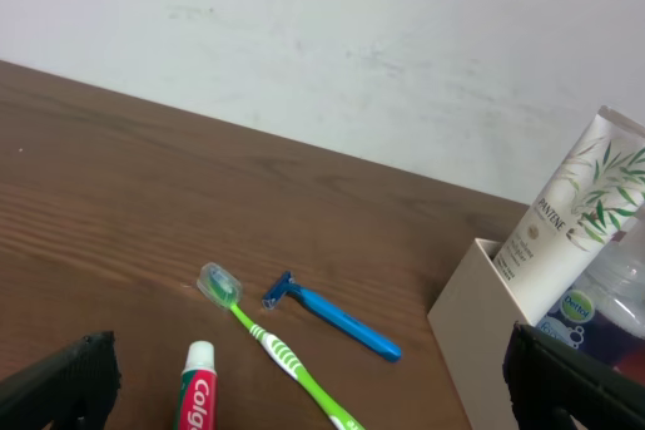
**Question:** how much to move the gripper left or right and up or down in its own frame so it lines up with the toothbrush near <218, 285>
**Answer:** The gripper should go 6.6cm to the left and 12.1cm down.

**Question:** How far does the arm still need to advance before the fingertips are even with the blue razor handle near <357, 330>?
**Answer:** 17.2cm more.

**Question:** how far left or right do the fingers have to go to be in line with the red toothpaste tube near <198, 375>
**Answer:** Just about 6.2cm to the left.

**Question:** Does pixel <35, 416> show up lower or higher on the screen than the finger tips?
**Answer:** In the image, pixel <35, 416> appears lower than the finger tips.

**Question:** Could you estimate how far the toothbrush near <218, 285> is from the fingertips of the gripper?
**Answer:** The toothbrush near <218, 285> is 23.1cm away.

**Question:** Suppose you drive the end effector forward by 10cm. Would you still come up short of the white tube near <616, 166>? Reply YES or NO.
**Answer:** YES

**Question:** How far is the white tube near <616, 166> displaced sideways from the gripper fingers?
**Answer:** From here, 18.4cm to the right.

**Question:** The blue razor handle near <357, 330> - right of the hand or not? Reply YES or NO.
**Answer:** YES

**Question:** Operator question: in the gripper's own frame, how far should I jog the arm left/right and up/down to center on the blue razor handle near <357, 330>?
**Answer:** Shift 4.2cm to the right and 15.5cm down.

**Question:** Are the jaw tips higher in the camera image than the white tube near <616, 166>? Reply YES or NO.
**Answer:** NO.

